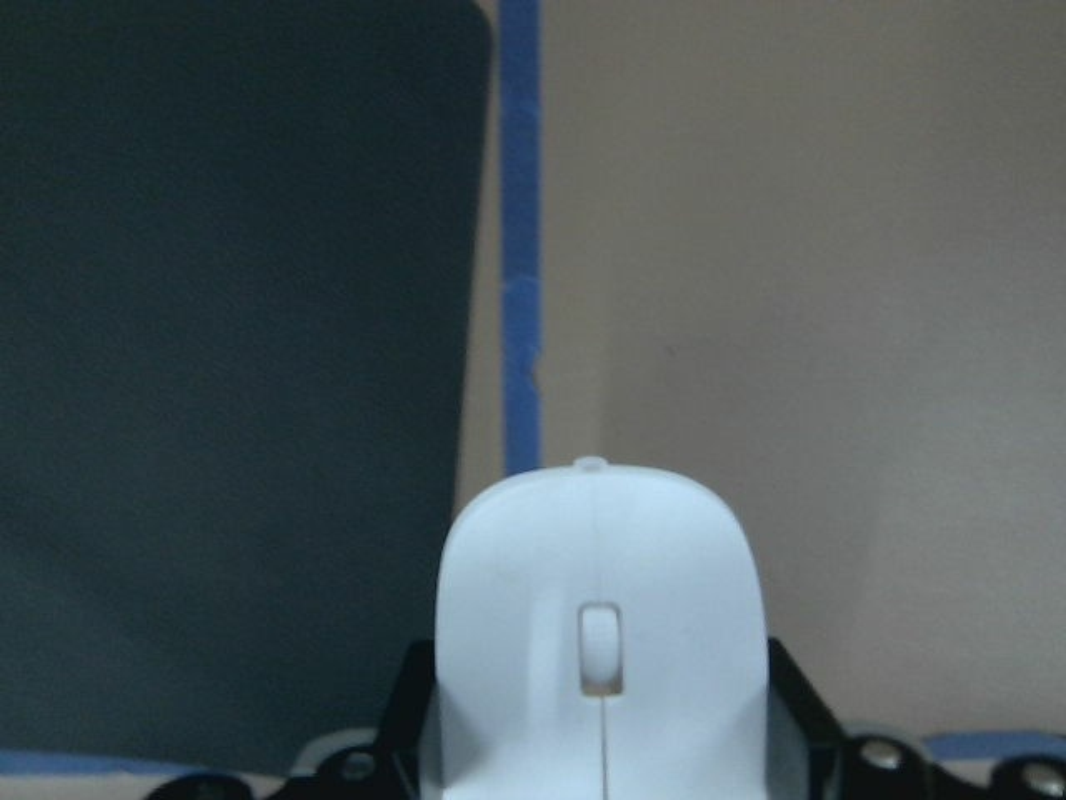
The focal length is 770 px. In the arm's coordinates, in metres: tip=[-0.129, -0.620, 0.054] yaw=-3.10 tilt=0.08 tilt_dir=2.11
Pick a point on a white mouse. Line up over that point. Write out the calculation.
White mouse: at (602, 629)
Going straight down, the gripper lands at: (595, 684)
Gap right in the image ≈ -0.001 m
Gap up in the image ≈ 0.023 m
Image right, in the arm's axes = (cos(yaw), sin(yaw)) = (cos(-3.10), sin(-3.10)) = (-0.999, -0.042)
Image up, in the arm's axes = (-sin(yaw), cos(yaw)) = (0.042, -0.999)
Move = gap right × image right + gap up × image up = -0.001 × (-0.999, -0.042) + 0.023 × (0.042, -0.999) = (0.002, -0.023) m
New position = tip + move = (-0.129, -0.620) + (0.002, -0.023) = (-0.127, -0.643) m
Distance to move = √(0.002² + (-0.023)²) = 0.023 m
Already lined up (within 0.02 m)? 0.023 ≥ 0.02, so no
